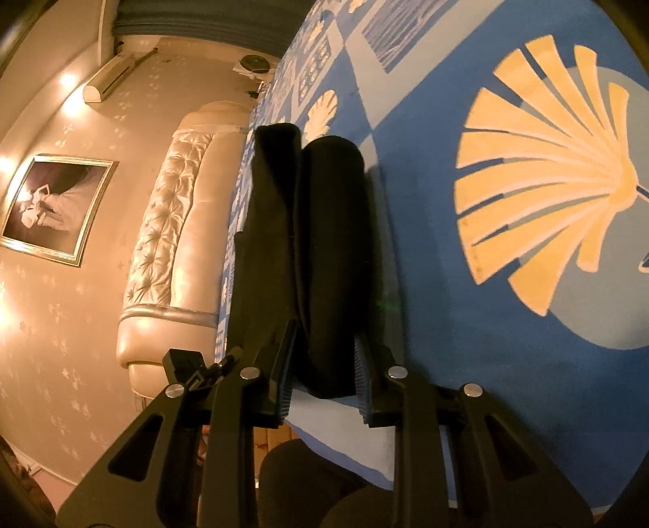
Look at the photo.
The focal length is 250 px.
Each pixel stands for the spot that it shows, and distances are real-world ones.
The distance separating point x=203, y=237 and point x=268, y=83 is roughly 1.36 meters.
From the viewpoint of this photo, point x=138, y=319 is 0.96 meters away.
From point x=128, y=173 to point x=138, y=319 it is 1.17 meters.
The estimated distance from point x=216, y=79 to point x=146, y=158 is 1.20 meters.
